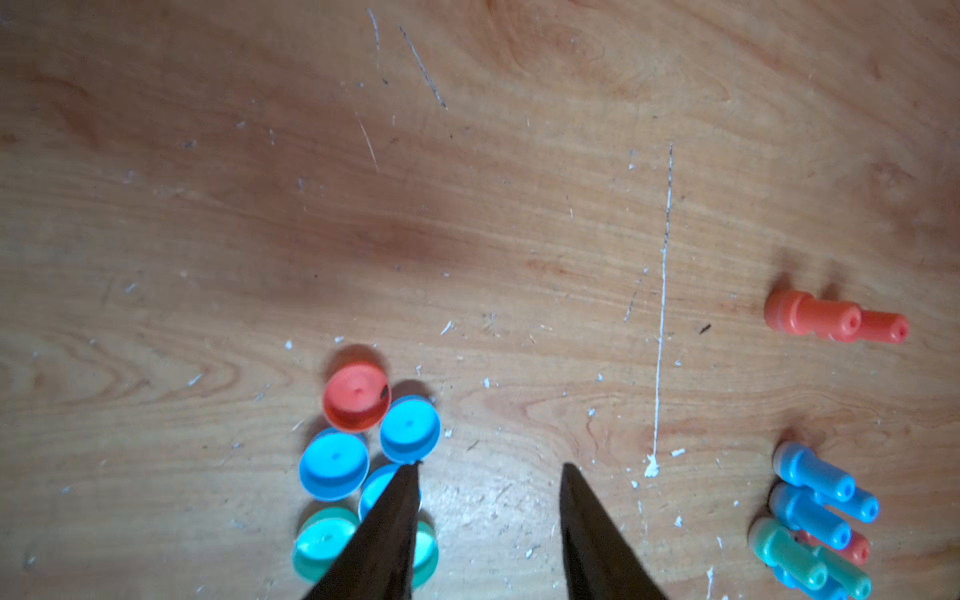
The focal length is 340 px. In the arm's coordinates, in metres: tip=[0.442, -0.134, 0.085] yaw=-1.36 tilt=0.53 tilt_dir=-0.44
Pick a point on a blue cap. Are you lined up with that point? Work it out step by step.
Blue cap: pixel (411, 423)
Spot straight below the gripper: (438, 399)
Offset right in the picture ≈ -0.013 m
Offset up in the picture ≈ -0.007 m
Picture right, in the arm's axes = (cos(yaw), sin(yaw)) = (cos(-1.36), sin(-1.36)) = (0.209, -0.978)
Picture up, in the arm's axes = (-sin(yaw), cos(yaw)) = (0.978, 0.209)
Move = offset right · picture right + offset up · picture up = -0.013 · (0.209, -0.978) + (-0.007) · (0.978, 0.209) = (-0.010, 0.011) m
Target = tip + move = (0.442, -0.134) + (-0.010, 0.011) = (0.432, -0.123) m
Distance to move = √((-0.010)² + 0.011²) = 0.015 m
Lined up (within 0.02 m)? 0.015 < 0.02, so yes
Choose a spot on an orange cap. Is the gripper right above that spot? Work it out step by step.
Orange cap: pixel (355, 405)
Spot straight below the gripper: (438, 399)
Offset right in the picture ≈ -0.036 m
Offset up in the picture ≈ 0.003 m
Picture right, in the arm's axes = (cos(yaw), sin(yaw)) = (cos(-1.36), sin(-1.36)) = (0.209, -0.978)
Picture up, in the arm's axes = (-sin(yaw), cos(yaw)) = (0.978, 0.209)
Move = offset right · picture right + offset up · picture up = -0.036 · (0.209, -0.978) + 0.003 · (0.978, 0.209) = (-0.005, 0.036) m
Target = tip + move = (0.442, -0.134) + (-0.005, 0.036) = (0.437, -0.098) m
Distance to move = √((-0.005)² + 0.036²) = 0.036 m
Lined up (within 0.02 m)? 0.036 ≥ 0.02, so no
